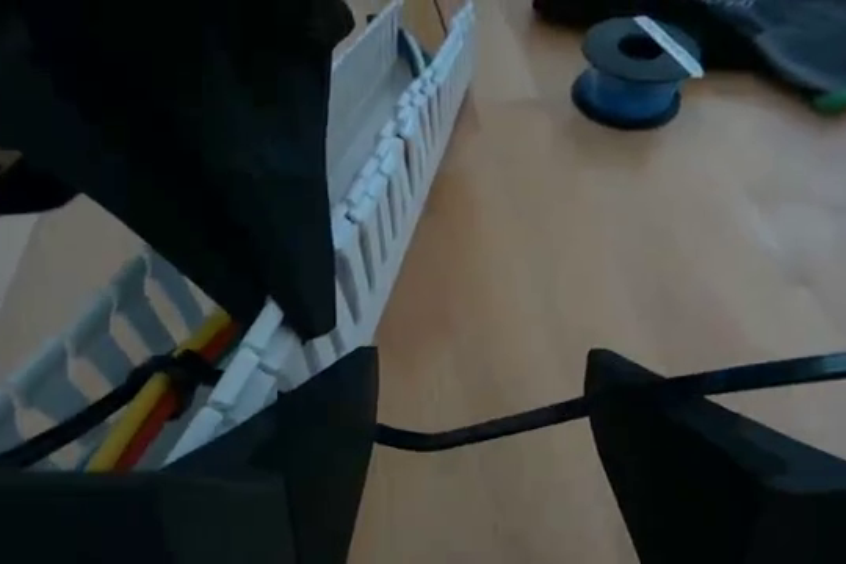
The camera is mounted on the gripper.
Using the camera on my hand, how far up or down is the white strip at pixel (683, 57) from where I point? Answer in a sentence. In end-effector coordinates, the vertical delta from the gripper's pointing axis to the white strip at pixel (683, 57) is 7.8 cm up.
What advance is still needed to bring the fingertips level with the white strip at pixel (683, 57)? Answer in a sentence. To be level with the white strip at pixel (683, 57), the gripper must still advance 25.2 cm.
Lateral offset, tool tip to the white strip at pixel (683, 57)? Answer in a sentence. The lateral shift required before the jaws line up with the white strip at pixel (683, 57) is 14.4 cm right.
